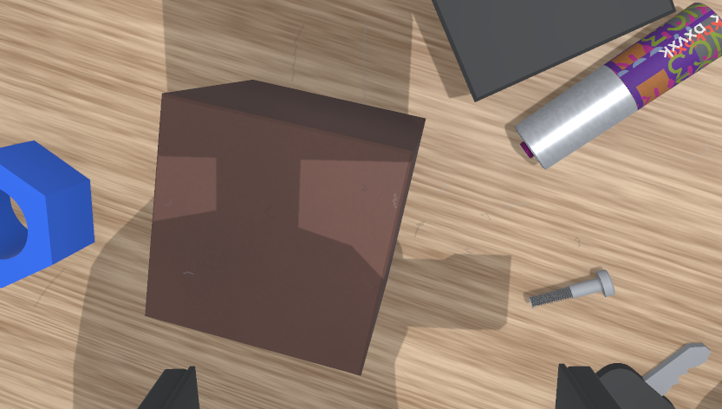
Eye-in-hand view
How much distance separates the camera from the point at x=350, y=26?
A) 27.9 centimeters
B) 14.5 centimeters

B

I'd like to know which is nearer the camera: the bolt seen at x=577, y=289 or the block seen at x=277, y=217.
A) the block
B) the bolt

A

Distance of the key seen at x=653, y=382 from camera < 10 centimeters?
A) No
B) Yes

A

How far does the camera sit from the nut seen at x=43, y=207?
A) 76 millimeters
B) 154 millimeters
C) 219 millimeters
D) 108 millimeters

B

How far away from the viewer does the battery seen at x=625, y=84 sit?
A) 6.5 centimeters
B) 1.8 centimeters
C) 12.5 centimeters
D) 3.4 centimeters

C

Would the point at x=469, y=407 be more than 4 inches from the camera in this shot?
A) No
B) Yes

B

